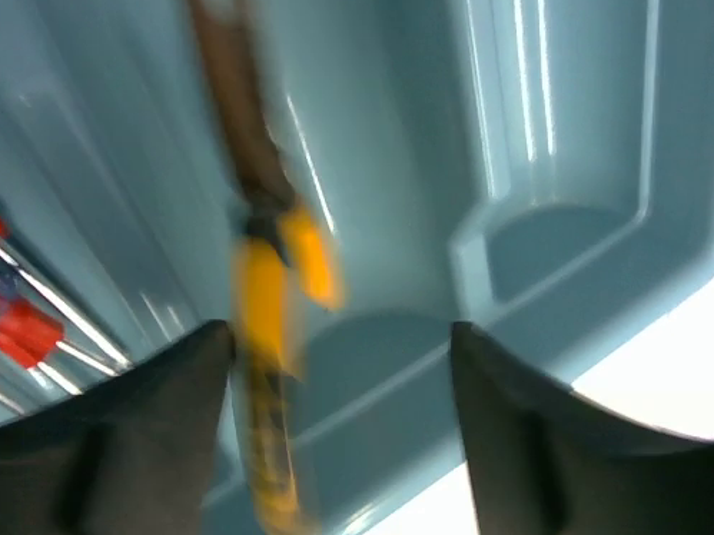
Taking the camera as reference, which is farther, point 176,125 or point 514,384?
point 176,125

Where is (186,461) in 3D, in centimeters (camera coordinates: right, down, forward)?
(-3.4, 3.9, 11.1)

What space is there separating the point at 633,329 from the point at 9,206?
260 millimetres

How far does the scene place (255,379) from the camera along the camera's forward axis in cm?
14.0

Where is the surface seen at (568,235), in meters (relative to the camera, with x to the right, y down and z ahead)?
(0.111, -0.017, 0.292)

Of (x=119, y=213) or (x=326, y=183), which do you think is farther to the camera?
(x=326, y=183)

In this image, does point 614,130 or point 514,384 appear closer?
point 514,384

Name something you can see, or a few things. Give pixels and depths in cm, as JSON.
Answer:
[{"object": "teal tray", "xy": [585, 90], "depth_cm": 26.3}]

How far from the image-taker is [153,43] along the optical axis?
184 millimetres

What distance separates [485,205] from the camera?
0.204 m

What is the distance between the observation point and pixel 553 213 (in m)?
0.297

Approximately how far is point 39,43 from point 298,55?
0.272ft

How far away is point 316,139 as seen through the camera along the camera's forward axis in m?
0.218

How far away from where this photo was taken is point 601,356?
257mm

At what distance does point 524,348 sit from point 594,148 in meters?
0.110

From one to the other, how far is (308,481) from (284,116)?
0.469 feet

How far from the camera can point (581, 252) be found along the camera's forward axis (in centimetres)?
28.5

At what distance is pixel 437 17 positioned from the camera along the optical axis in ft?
0.556
